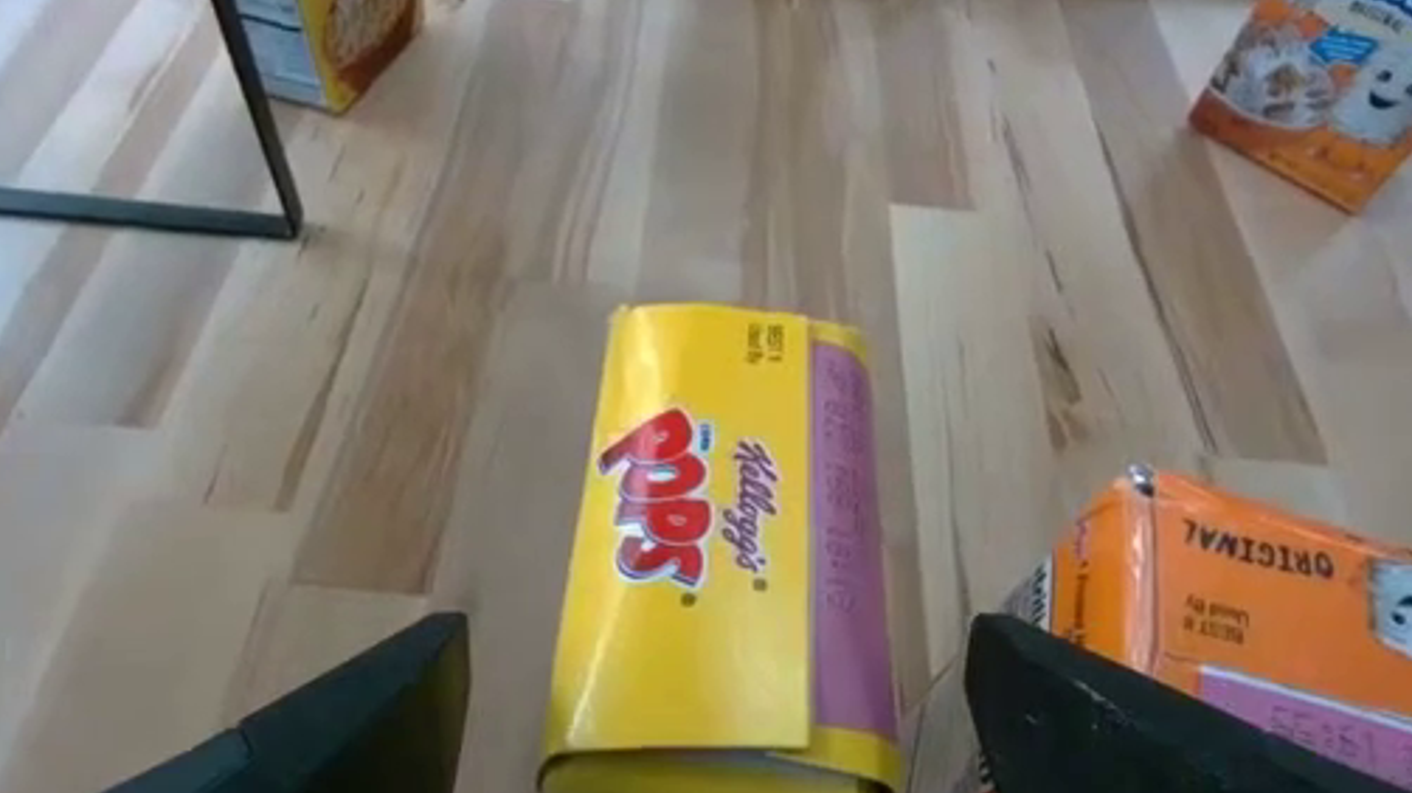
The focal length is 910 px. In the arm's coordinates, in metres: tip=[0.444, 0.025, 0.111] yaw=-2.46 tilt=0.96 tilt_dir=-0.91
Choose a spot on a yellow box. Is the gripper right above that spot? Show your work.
Yellow box: pixel (710, 575)
Spot straight below the gripper: (731, 658)
Offset right in the picture ≈ -0.003 m
Offset up in the picture ≈ 0.008 m
Picture right, in the arm's axes = (cos(yaw), sin(yaw)) = (cos(-2.46), sin(-2.46)) = (-0.777, -0.630)
Picture up, in the arm's axes = (-sin(yaw), cos(yaw)) = (0.630, -0.777)
Move = offset right × picture right + offset up × picture up = -0.003 × (-0.777, -0.630) + 0.008 × (0.630, -0.777) = (0.007, -0.004) m
Goal = tip + move = (0.444, 0.025) + (0.007, -0.004) = (0.451, 0.021) m
Length of the move = √(0.007² + (-0.004)²) = 0.008 m
Lined up (within 0.02 m)? 0.008 < 0.02, so yes
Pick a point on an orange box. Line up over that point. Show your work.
Orange box: pixel (1264, 676)
Spot straight below the gripper: (731, 658)
Offset right in the picture ≈ 0.064 m
Offset up in the picture ≈ -0.003 m
Picture right, in the arm's axes = (cos(yaw), sin(yaw)) = (cos(-2.46), sin(-2.46)) = (-0.777, -0.630)
Picture up, in the arm's axes = (-sin(yaw), cos(yaw)) = (0.630, -0.777)
Move = offset right × picture right + offset up × picture up = 0.064 × (-0.777, -0.630) + (-0.003) × (0.630, -0.777) = (-0.052, -0.038) m
Goal = tip + move = (0.444, 0.025) + (-0.052, -0.038) = (0.392, -0.013) m
Length of the move = √((-0.052)² + (-0.038)²) = 0.064 m
Lined up already (within 0.02 m)? 0.064 ≥ 0.02, so no
